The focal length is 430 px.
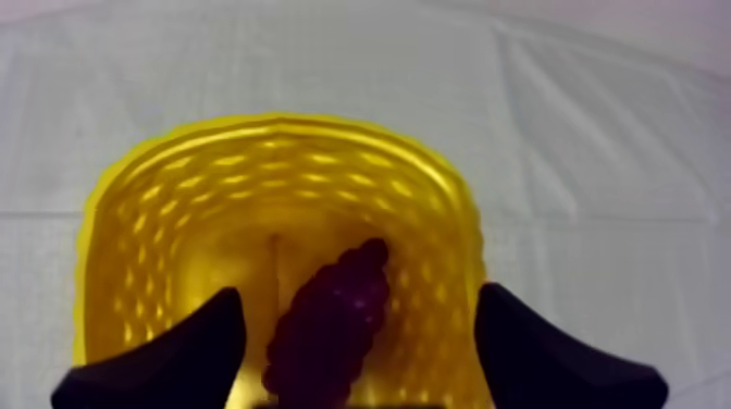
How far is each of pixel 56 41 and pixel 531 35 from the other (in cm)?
44.5

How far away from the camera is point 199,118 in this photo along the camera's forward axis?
0.283m

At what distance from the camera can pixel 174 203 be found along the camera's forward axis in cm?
21.2

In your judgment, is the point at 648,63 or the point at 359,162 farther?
the point at 648,63

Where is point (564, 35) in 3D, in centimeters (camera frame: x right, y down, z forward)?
(19.1, -17.5, 37.7)

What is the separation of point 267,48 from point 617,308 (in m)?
0.356

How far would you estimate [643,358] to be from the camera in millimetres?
298

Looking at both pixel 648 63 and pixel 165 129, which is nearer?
pixel 165 129

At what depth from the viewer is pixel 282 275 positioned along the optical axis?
26.2 centimetres

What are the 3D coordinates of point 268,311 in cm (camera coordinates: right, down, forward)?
(-6.9, 6.6, 25.4)

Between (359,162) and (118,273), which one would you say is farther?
(359,162)

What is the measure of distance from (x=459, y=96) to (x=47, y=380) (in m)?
0.383

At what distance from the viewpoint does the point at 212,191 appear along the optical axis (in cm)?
23.0

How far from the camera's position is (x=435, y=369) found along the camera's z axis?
21.4 cm

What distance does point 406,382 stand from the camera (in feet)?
0.782

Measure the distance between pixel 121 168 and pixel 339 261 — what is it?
132mm

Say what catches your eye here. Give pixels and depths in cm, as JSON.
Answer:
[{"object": "grapes", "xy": [326, 321], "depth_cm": 21.1}, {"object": "basket", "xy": [164, 218], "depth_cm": 21.2}]

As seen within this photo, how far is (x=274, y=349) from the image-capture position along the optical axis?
21.3cm
